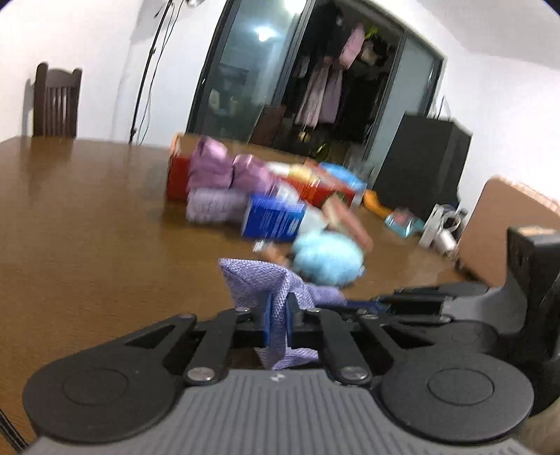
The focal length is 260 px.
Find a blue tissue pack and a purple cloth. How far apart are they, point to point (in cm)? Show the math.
Blue tissue pack: pixel (271, 218), depth ~ 33.0 cm
Purple cloth: pixel (209, 204), depth ~ 31.3 cm
Difference in the image plane ~ 7.8 cm
Depth difference = 33.0 - 31.3 = 1.7 cm
Distance = sqrt(difference in the image plane**2 + depth difference**2) = sqrt(7.8**2 + 1.7**2) = 8.0 cm
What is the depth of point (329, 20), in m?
2.044
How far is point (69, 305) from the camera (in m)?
0.148
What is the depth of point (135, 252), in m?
0.234
